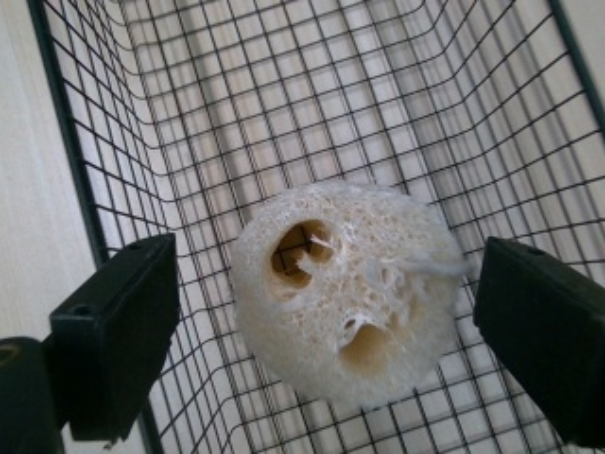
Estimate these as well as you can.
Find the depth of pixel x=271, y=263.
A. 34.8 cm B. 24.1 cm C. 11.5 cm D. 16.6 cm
C.
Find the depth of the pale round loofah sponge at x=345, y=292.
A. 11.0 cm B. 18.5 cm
A.
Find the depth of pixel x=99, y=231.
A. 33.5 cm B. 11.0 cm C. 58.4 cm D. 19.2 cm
B.
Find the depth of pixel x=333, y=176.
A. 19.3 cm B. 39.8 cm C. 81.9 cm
A.
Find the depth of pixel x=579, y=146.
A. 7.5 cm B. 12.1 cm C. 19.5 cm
C.
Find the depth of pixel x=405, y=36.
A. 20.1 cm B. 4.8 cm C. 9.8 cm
A.
